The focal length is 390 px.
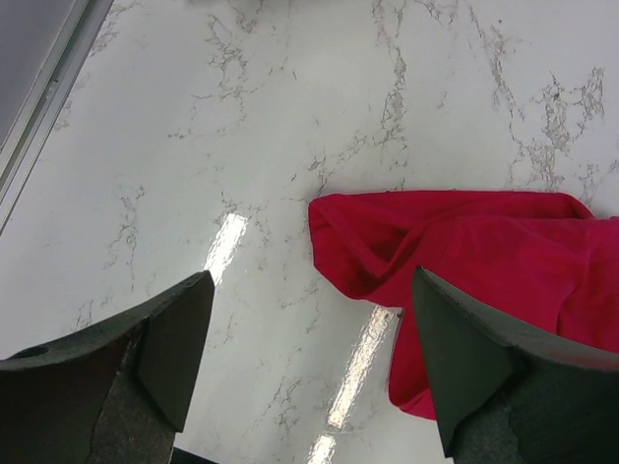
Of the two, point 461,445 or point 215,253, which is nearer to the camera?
point 461,445

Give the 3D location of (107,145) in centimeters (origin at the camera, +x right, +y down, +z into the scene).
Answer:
(-17.3, -7.4, 33.1)

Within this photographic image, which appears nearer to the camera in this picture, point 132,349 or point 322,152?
point 132,349

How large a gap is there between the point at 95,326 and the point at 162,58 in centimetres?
30.8

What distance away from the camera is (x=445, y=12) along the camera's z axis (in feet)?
1.168

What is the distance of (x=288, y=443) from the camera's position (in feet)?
1.120

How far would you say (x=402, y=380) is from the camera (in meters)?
0.340

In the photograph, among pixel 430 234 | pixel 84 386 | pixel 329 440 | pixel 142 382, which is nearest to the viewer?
pixel 84 386

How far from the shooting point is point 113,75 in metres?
0.332

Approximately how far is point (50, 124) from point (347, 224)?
0.874 feet

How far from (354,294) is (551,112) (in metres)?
0.259

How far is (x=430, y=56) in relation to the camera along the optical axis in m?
0.354

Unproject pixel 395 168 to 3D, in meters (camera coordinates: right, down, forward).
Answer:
(0.078, -0.058, 0.351)

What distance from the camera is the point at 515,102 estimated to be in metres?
0.361

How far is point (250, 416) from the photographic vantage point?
33.9cm

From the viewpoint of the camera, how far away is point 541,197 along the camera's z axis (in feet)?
1.154

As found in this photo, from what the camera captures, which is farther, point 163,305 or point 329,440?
point 329,440

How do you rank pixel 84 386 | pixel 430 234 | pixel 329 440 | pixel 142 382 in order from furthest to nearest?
pixel 329 440 → pixel 430 234 → pixel 142 382 → pixel 84 386

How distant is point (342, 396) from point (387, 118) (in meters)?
0.255

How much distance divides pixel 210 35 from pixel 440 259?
276 millimetres

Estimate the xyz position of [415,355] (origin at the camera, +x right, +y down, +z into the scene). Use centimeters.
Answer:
(9.4, 10.9, 33.8)

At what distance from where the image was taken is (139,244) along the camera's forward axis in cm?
33.2
